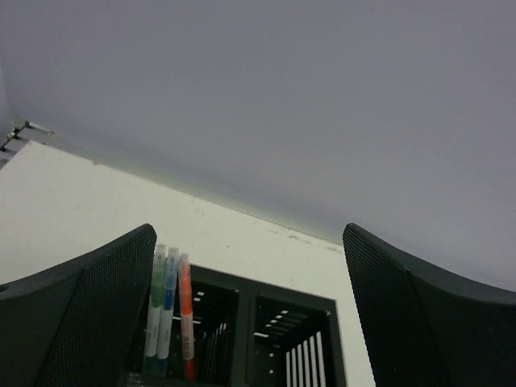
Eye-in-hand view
Is the orange pen at (185, 284) less than 90 millimetres away from the gripper tips or not?
no
Lateral offset direction of the blue pen at (171, 269) relative to the TCP: left or right?
left
how far forward must the claw go to be level with the blue pen at (171, 269)
Give it in mm.
43 millimetres
